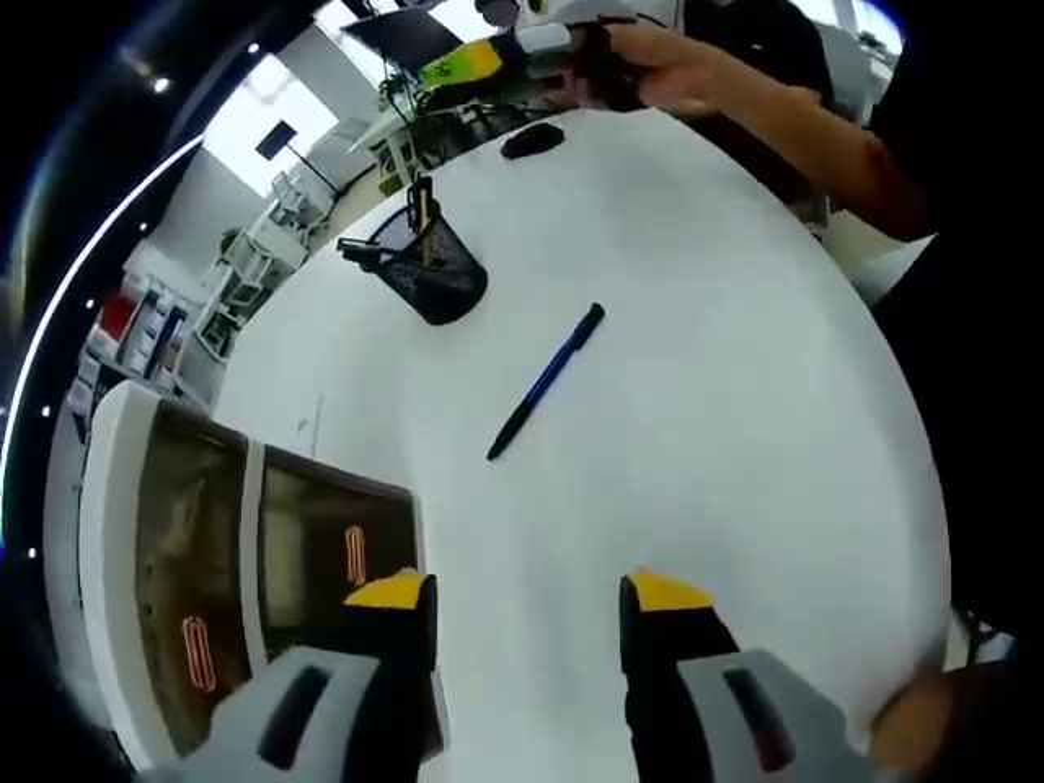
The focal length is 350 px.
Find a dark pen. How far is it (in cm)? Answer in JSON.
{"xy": [596, 314], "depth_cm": 26.2}
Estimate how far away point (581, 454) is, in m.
0.233
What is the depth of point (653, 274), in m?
0.259
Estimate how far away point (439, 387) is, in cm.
30.7
